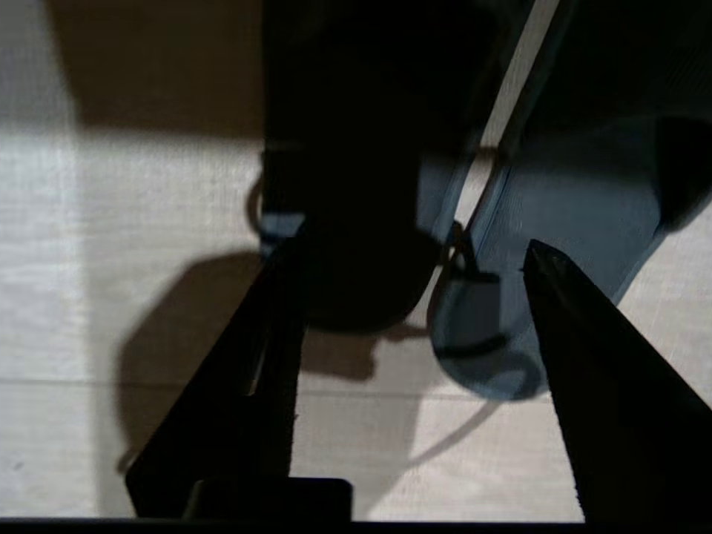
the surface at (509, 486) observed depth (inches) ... 11.0
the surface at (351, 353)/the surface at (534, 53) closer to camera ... surface at (534, 53)
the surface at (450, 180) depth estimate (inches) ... 8.2
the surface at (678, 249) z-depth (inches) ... 8.9
